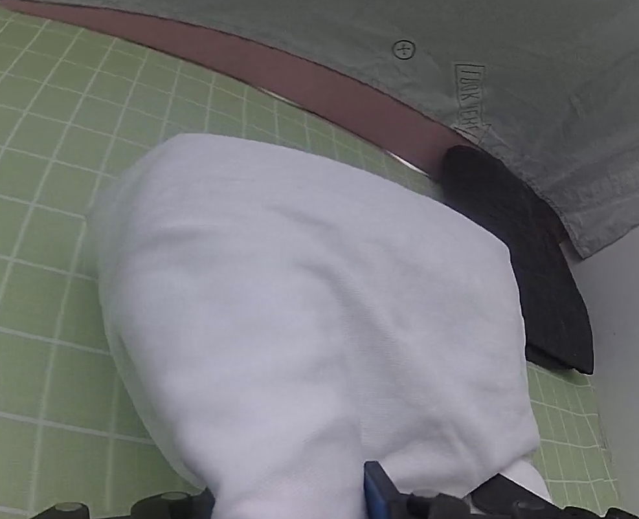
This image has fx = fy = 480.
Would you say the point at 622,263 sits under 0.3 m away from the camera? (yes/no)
no
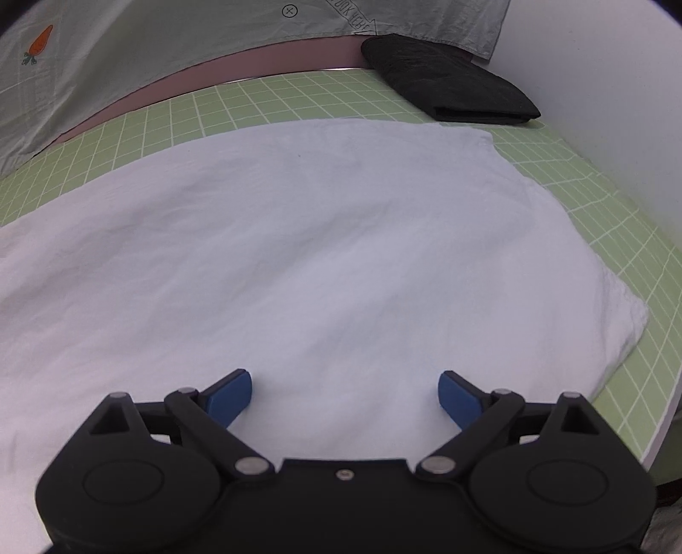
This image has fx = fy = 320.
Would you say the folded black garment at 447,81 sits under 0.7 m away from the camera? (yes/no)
yes
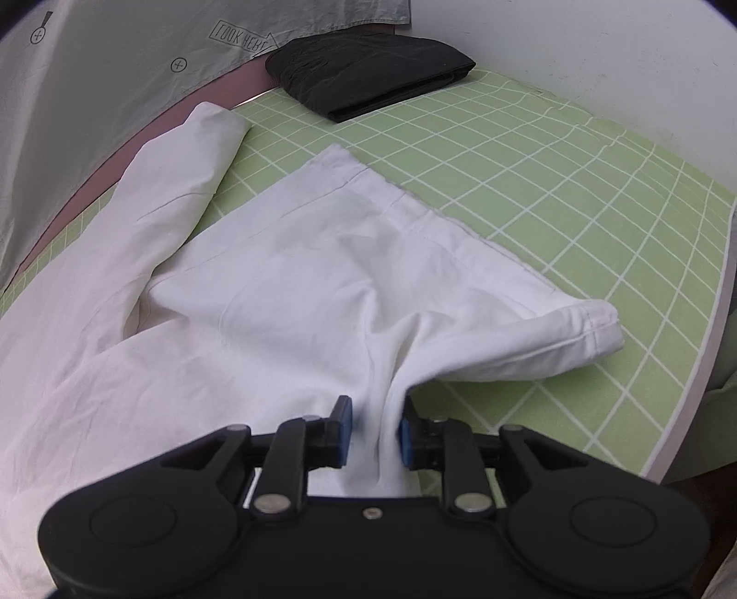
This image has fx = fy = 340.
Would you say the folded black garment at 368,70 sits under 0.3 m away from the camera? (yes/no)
no
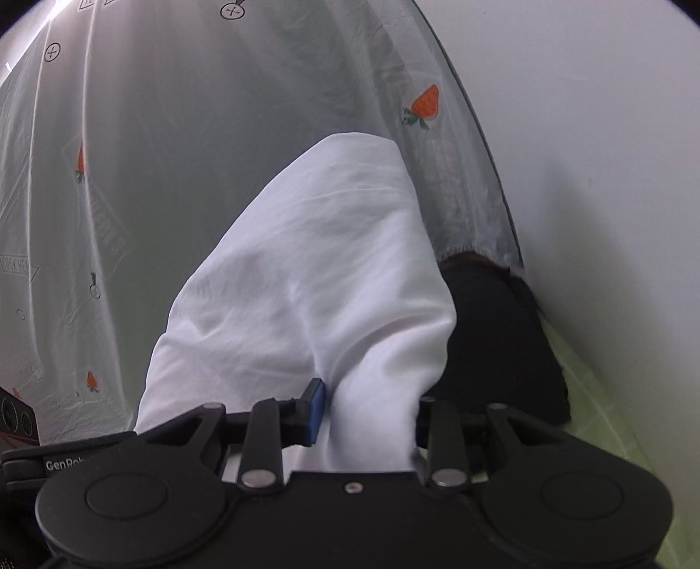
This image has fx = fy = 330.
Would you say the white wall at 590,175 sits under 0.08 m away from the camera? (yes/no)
no
